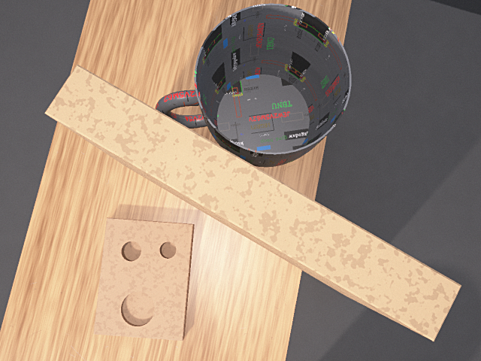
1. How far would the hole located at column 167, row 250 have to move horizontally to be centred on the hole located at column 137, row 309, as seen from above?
4.7 centimetres
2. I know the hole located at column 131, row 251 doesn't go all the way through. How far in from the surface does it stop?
0.8 centimetres
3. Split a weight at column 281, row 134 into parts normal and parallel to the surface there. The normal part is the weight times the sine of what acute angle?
90 deg
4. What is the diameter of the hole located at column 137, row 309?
2.5 centimetres
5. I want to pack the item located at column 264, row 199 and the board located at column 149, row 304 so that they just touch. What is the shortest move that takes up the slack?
1.2 centimetres
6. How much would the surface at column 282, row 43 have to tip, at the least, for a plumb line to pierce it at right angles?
86 deg
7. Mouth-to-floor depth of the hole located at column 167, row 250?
0.9 centimetres
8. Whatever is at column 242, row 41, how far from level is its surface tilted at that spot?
87 deg
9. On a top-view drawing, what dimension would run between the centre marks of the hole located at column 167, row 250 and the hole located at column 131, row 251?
2.7 centimetres
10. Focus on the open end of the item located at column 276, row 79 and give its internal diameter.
9.1 centimetres
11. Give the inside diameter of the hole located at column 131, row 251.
1.5 centimetres
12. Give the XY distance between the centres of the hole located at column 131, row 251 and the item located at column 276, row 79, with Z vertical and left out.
14.4 centimetres
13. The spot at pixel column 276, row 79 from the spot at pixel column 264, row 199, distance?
18.6 centimetres
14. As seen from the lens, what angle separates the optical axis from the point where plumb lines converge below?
8 deg
